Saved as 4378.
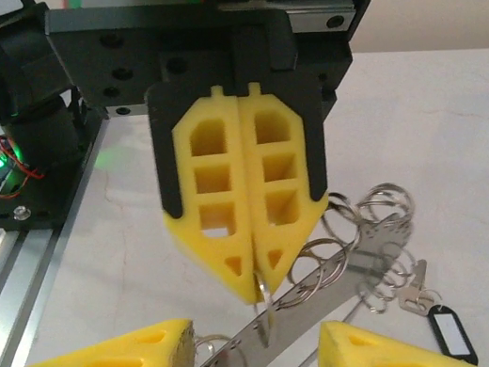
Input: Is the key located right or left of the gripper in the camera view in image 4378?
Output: Right.
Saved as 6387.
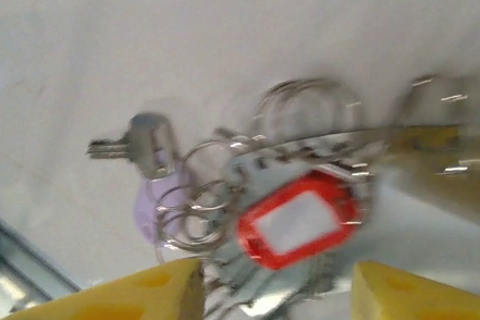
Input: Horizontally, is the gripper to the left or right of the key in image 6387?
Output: Right.
